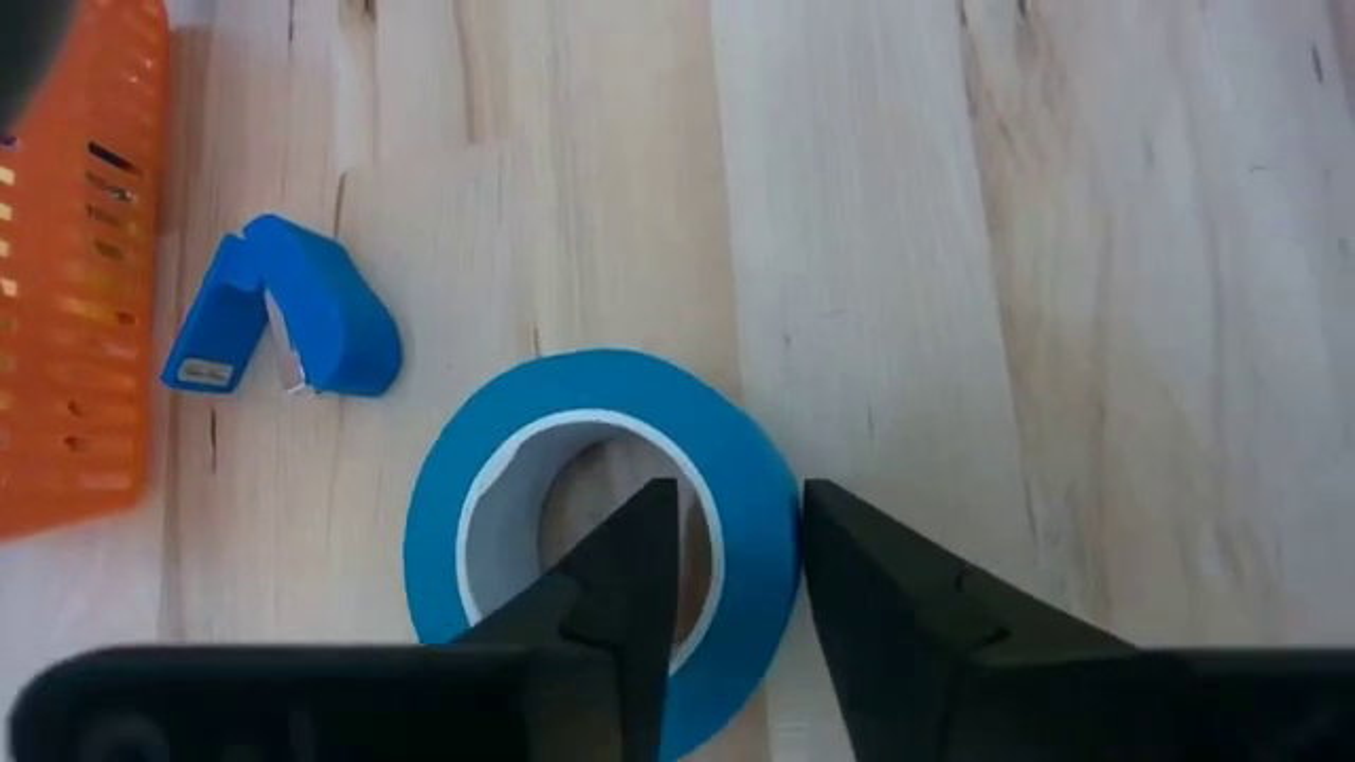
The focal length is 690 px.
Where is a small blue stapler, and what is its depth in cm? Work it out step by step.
Pixel: (284, 284)
Edges: (194, 304), (385, 306)
Apparent span = sqrt((385 - 194)^2 + (306 - 304)^2) = 191 px
Actual span ≈ 3.8 cm
Distance = focal length * actual span / apparent span = 690 * 3.8 / 191 = 13.7 cm
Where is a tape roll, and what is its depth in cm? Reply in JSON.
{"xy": [589, 394], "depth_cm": 10.3}
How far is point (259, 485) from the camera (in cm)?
14.5
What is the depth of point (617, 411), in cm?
10.2
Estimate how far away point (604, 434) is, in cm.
11.9
